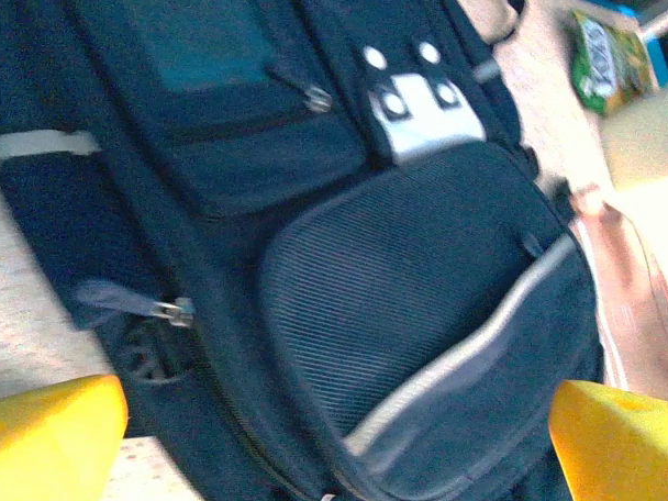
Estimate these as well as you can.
Between the spot at pixel (408, 136) and the bag seen at (408, 280), the greater distance from the camera belongs to the spot at pixel (408, 136).
Checking the spot at pixel (129, 209) against the spot at pixel (103, 397), the farther from the camera turns out to be the spot at pixel (129, 209).
The spot at pixel (427, 301) sits 23 centimeters from the camera.
Checking the spot at pixel (287, 127) against the spot at pixel (483, 87), the one with less depth is the spot at pixel (287, 127).
The spot at pixel (427, 257) sits 24 centimeters from the camera.
In the real scene, the spot at pixel (483, 87) and the bag seen at (408, 280) are separated by 22 centimeters, point to point.
